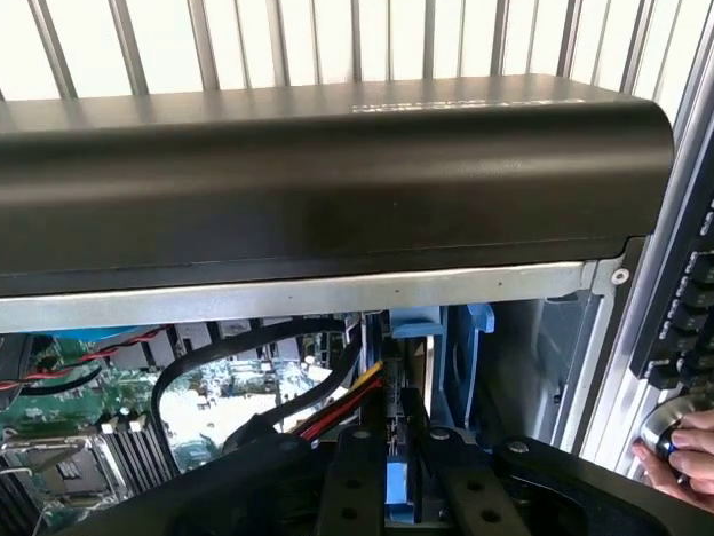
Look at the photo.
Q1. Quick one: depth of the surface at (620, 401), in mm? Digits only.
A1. 396

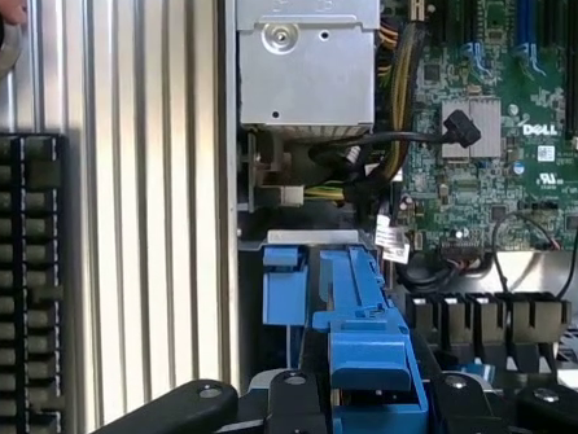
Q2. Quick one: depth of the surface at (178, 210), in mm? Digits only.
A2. 411

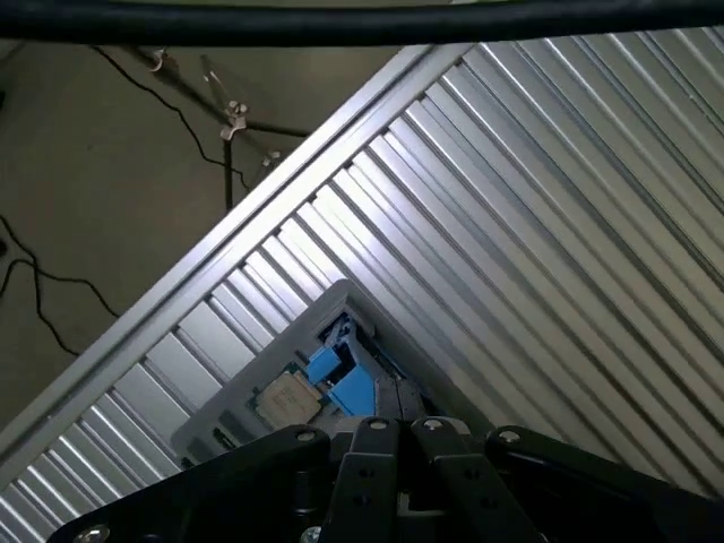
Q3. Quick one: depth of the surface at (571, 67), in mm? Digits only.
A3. 355

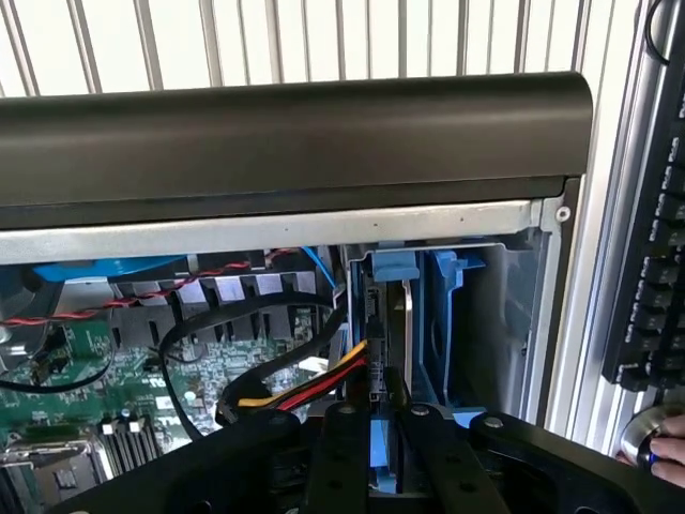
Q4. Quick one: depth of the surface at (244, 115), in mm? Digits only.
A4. 124

